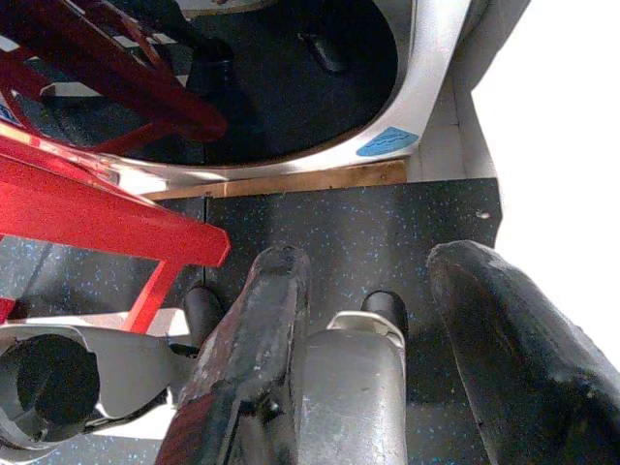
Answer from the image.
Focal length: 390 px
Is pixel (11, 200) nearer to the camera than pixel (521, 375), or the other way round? pixel (521, 375)
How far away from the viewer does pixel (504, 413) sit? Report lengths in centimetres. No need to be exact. 7 cm
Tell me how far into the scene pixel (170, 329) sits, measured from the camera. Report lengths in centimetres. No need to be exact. 67 cm
